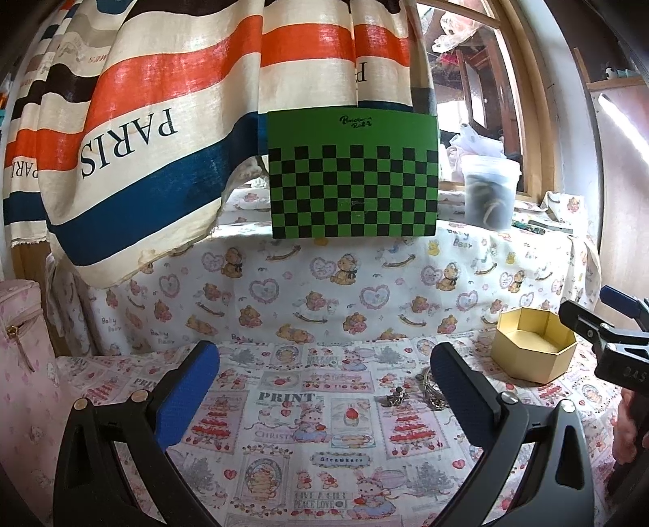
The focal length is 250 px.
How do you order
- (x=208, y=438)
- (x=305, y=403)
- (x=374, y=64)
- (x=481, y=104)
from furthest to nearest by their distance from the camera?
1. (x=481, y=104)
2. (x=374, y=64)
3. (x=305, y=403)
4. (x=208, y=438)

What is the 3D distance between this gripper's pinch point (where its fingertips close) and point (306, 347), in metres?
0.180

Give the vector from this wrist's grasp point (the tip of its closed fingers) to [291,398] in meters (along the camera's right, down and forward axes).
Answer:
(-0.029, 0.086, 0.082)

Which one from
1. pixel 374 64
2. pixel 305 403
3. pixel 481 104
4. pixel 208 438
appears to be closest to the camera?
pixel 208 438

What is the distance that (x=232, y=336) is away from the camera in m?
0.310

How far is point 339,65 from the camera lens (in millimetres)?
268

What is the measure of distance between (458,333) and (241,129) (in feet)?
1.216

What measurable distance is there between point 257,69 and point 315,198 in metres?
0.165

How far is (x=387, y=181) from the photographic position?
0.228 metres

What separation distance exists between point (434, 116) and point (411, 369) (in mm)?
274

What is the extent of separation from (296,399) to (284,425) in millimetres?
33

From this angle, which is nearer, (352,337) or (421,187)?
(421,187)

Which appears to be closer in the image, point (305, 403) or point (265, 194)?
point (305, 403)

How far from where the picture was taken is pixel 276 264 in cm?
27.9

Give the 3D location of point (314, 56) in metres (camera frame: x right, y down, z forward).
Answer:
(-0.011, -0.301, 0.254)

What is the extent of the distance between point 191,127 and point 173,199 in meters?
0.086

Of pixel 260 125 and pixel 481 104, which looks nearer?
pixel 260 125

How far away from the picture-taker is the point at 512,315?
27.7cm

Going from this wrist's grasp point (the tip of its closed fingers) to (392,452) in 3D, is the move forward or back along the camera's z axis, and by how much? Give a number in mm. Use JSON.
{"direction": "forward", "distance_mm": 21}

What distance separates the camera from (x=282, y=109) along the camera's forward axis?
0.293m

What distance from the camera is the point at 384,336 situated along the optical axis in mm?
315

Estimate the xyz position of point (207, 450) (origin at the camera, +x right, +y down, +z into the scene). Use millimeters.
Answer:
(-94, 147, 148)

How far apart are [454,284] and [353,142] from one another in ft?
0.692

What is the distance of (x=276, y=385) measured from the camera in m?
0.231

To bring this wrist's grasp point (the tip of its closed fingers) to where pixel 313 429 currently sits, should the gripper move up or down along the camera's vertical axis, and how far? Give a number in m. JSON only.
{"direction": "down", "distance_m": 0.098}

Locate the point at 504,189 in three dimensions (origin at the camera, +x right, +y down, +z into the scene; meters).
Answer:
(0.248, -0.111, 0.261)

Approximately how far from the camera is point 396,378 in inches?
9.45
